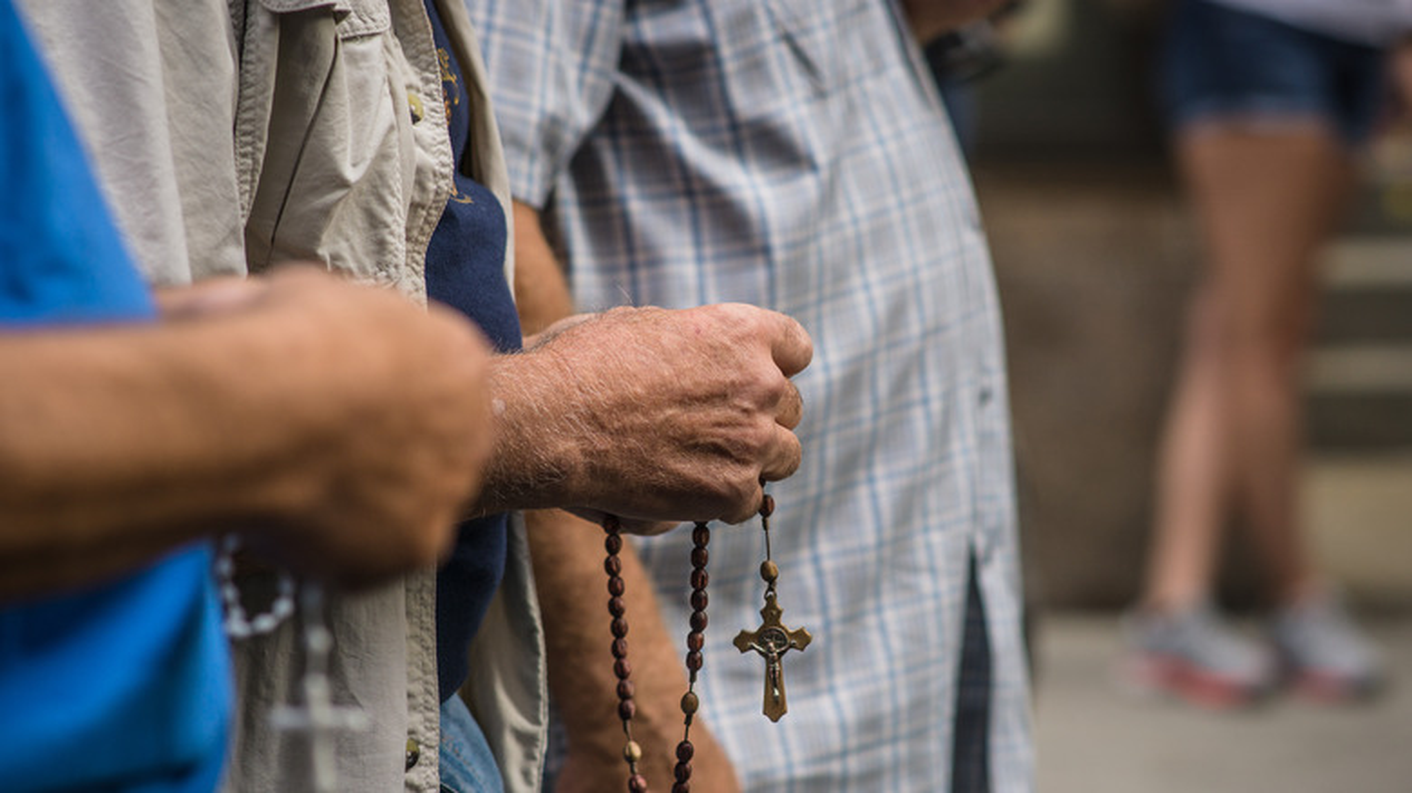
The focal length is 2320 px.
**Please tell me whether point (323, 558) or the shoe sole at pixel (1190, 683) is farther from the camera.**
shoe sole at pixel (1190, 683)

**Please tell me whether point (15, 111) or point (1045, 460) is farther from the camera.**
point (1045, 460)

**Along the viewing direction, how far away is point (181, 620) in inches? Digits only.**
39.1

